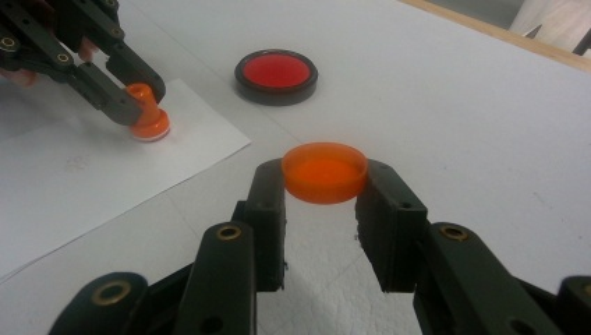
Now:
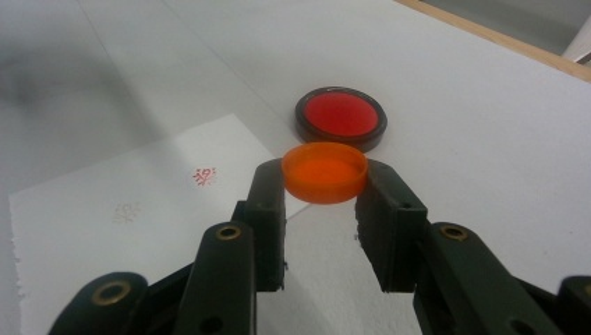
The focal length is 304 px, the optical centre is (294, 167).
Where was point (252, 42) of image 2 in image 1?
[198, 18]
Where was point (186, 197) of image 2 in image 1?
[135, 147]
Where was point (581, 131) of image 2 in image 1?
[487, 76]
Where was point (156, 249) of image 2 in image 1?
[109, 188]
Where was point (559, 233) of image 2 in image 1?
[458, 151]
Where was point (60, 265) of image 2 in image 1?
[18, 208]
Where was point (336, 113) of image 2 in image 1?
[272, 71]
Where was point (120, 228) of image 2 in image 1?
[74, 175]
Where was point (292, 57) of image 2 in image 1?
[235, 30]
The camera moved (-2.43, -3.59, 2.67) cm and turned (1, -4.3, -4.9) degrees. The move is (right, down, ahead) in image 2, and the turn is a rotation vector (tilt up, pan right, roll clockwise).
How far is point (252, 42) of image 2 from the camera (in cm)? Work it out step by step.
In image 1: (198, 18)
Lens distortion: small
Corrected for the turn = (198, 18) rotated by (-1, 4.3, 4.9) degrees = (236, 21)
Shift in y = 21 - 42 = -21 px
Pixels from centre = 21 - 167 = -146 px
Depth = (focal length * move down - pixels from centre * move ahead) / shift = (304 * (-3.59) - (-146) * 2.67) / (-21) = (-1091.36 - (-389.82)) / (-21) = -701.54 / (-21) = 33.4 cm
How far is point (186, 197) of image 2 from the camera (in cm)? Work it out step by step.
In image 1: (135, 147)
Lens distortion: small
Corrected for the turn = (135, 147) rotated by (-1, 4.3, 4.9) degrees = (165, 141)
Shift in y = 141 - 197 = -56 px
Pixels from centre = 141 - 167 = -26 px
Depth = (focal length * move down - pixels from centre * move ahead) / shift = (304 * (-3.59) - (-26) * 2.67) / (-56) = (-1091.36 - (-69.42)) / (-56) = -1021.94 / (-56) = 18.2 cm
